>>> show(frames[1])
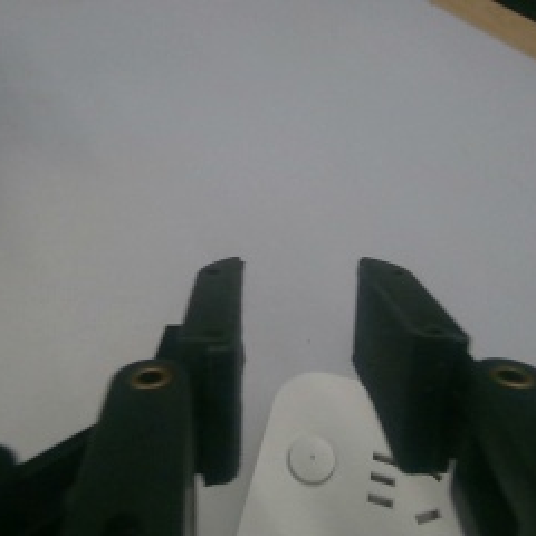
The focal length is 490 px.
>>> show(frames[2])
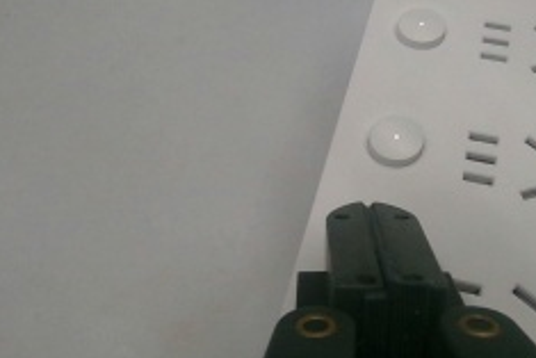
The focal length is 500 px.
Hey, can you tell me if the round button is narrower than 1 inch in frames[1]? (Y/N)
Y.

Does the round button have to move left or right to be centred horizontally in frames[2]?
Left.

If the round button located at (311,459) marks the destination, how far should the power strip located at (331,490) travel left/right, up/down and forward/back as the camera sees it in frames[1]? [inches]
Left by 0.2 inches; up by 0.3 inches; forward by 0.2 inches.

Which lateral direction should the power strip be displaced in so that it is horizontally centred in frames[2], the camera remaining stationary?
Left.

